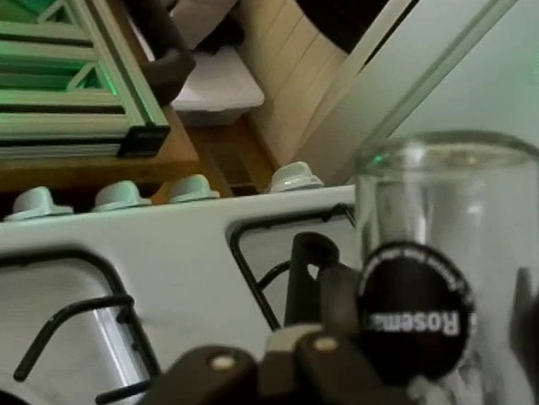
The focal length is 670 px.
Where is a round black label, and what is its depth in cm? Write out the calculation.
Pixel: (416, 303)
Edges: (410, 243), (422, 374)
Apparent size = sqrt((422 - 410)^2 + (374 - 243)^2) = 132 px
True size: about 2.9 cm
Depth = focal length * true size / apparent size = 670 * 2.9 / 132 = 14.7 cm
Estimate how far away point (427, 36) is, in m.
0.78
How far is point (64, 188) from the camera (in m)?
0.56
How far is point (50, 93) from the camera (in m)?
0.53
